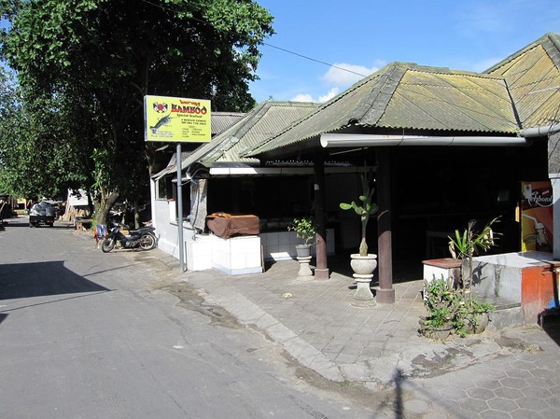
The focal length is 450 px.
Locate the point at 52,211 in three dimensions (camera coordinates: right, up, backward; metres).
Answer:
(-17.78, -0.15, -35.41)

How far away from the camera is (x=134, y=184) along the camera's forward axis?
22.6 metres

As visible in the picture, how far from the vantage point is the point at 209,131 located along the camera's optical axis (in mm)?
11977

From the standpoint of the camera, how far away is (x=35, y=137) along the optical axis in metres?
25.1

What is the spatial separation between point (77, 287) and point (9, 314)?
2.47m

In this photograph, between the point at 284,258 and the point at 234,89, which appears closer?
the point at 284,258

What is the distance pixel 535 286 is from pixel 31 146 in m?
26.5

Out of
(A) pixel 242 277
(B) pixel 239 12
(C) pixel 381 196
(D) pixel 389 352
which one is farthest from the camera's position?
(B) pixel 239 12

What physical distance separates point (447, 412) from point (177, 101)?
9.73 metres

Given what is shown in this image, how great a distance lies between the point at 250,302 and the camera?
7938 millimetres

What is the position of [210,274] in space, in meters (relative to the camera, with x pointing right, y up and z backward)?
(-1.67, -1.57, -10.88)

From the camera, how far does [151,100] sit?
1107 centimetres

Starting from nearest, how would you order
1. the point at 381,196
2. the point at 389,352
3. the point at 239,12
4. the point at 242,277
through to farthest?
1. the point at 389,352
2. the point at 381,196
3. the point at 242,277
4. the point at 239,12

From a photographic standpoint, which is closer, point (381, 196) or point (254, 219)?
point (381, 196)

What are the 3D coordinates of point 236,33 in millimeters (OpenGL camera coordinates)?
(-1612, 6551, -16812)

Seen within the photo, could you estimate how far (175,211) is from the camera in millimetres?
14938

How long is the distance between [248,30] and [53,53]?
675 cm

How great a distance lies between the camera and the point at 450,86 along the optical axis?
861 centimetres

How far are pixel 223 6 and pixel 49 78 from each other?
7821 mm

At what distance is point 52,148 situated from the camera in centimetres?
2623

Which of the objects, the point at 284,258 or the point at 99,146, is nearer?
the point at 284,258

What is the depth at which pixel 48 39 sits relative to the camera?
49.7 feet

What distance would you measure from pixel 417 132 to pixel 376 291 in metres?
2.66
